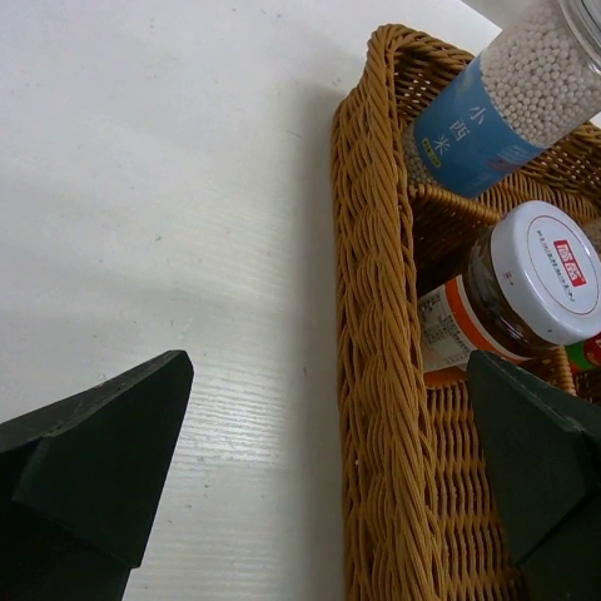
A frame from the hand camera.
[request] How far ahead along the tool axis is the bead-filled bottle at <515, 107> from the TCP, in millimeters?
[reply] It's 132 millimeters.
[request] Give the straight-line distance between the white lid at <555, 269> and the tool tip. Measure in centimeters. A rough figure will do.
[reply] approx 11 centimeters
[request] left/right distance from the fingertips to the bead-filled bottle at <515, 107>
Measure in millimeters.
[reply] Close to 85 millimeters to the right.
